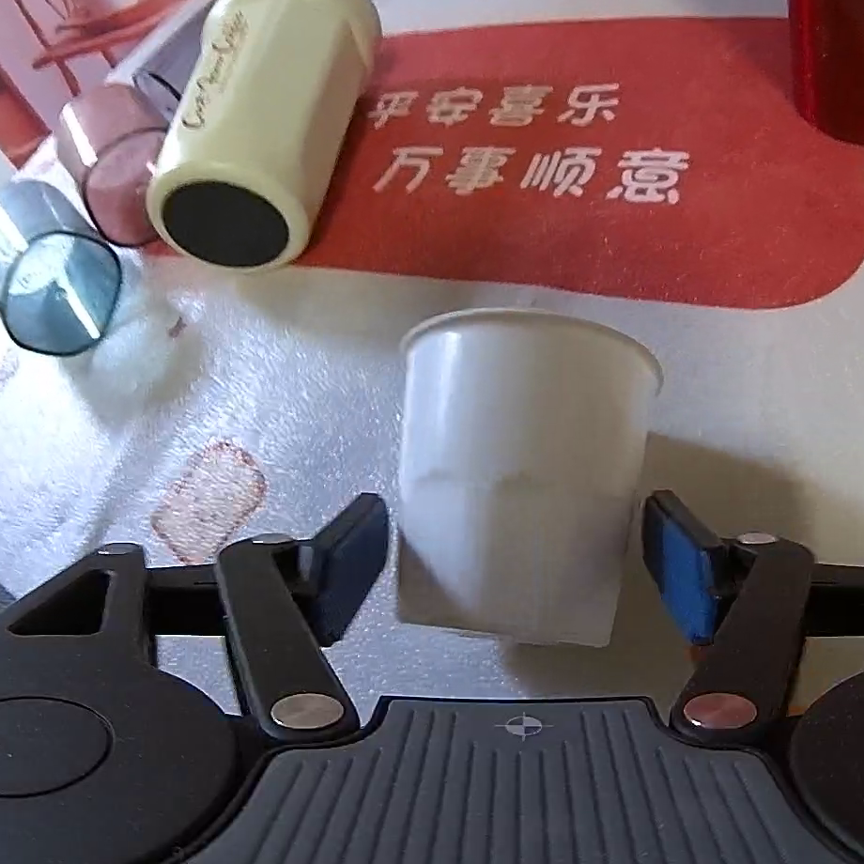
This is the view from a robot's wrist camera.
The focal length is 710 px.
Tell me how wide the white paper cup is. Somewhere near 0.045 m.
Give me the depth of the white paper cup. 0.122 m or so.
